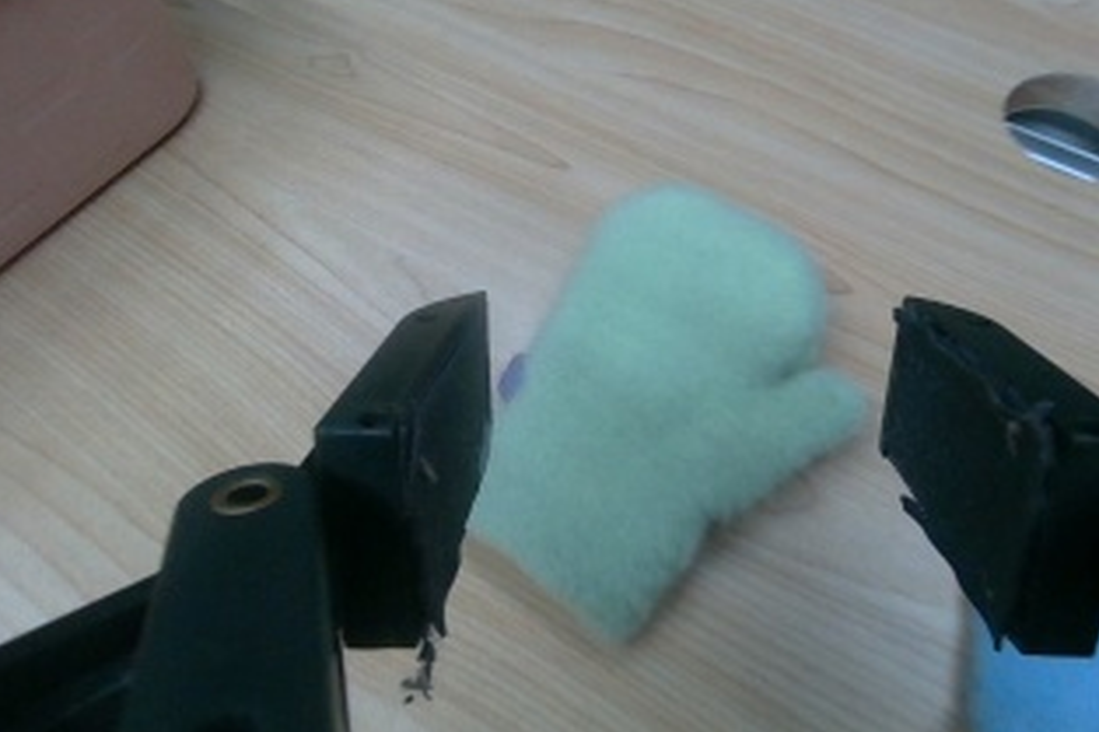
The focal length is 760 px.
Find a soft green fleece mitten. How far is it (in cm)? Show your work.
Pixel: (670, 397)
Opposite edges: (488, 544), (808, 256)
Size in the image = sqrt((808 - 488)^2 + (544 - 256)^2) = 431 px
Physical size: about 10.7 cm
Distance from the camera = focal length * physical size / size in the image = 760 * 10.7 / 431 = 18.9 cm
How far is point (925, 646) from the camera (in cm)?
17.3
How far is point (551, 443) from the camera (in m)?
0.182
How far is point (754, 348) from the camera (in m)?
0.190
